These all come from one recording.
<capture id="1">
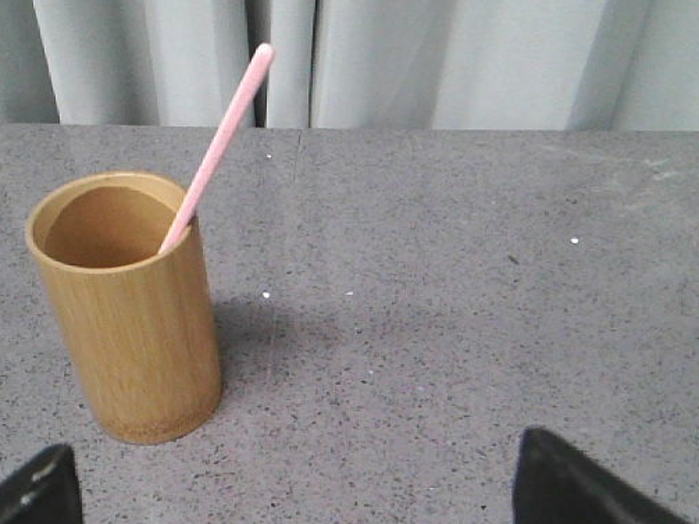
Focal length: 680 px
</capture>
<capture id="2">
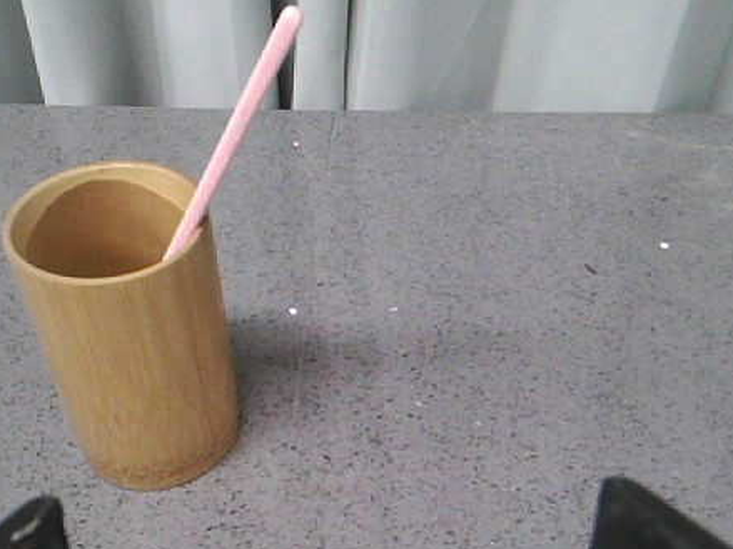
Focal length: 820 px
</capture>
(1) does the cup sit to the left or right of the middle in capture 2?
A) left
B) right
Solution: A
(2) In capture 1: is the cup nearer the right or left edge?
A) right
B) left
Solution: B
